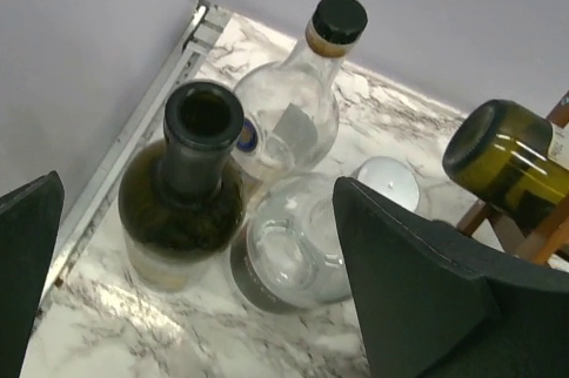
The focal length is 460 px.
Would a small rightward step of the gripper, as seen by the wrist camera, shrink its side-to-side gap to the black cap @ (341, 18)? yes
Could a small rightward step, from the camera's view, help line the gripper up with the black cap @ (341, 18)? yes
If the wine bottle @ (180, 220) were dragged vertically to the bottom of the photo, would the bottom-right quarter contain it? no
